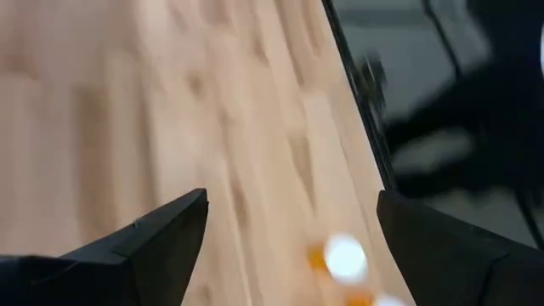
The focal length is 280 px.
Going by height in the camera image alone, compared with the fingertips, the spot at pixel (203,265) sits lower.
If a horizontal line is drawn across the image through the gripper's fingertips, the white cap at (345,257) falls below it.
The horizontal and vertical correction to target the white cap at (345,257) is 0.071 m right and 0.161 m down.
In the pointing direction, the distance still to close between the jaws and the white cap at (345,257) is 0.159 m.
